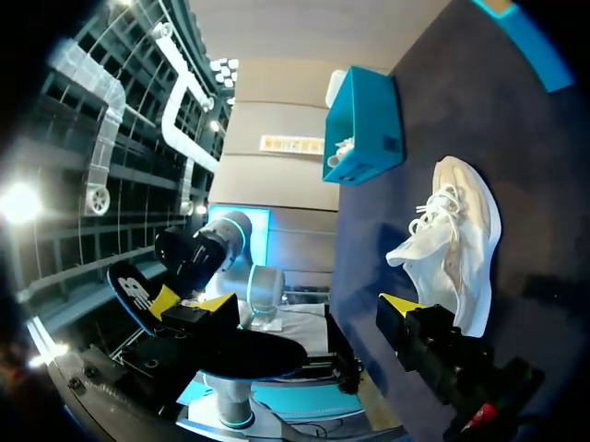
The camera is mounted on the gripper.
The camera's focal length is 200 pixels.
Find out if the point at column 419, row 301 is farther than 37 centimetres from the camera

No

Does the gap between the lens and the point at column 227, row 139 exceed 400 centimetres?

No

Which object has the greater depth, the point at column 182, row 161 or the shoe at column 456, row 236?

The point at column 182, row 161

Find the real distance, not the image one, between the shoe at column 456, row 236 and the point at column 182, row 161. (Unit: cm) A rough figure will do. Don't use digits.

Six hundred seventy-eight centimetres

